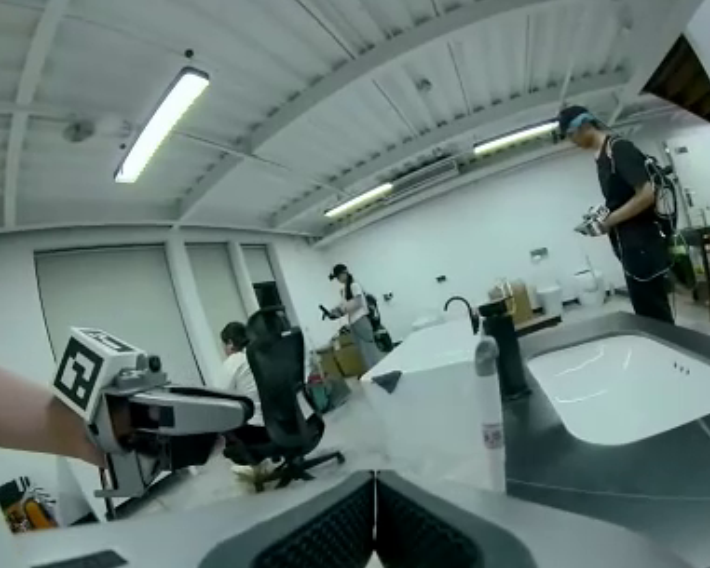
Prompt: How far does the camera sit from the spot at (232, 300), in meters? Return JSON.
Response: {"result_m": 3.926}

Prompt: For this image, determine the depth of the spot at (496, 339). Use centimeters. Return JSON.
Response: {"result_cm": 44.2}

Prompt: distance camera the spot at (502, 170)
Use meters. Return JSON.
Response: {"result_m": 4.135}

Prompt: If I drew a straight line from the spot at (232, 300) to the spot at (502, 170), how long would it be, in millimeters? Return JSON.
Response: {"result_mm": 4598}

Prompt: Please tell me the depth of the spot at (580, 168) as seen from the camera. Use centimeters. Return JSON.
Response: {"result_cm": 360.4}

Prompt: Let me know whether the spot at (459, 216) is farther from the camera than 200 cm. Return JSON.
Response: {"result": true}

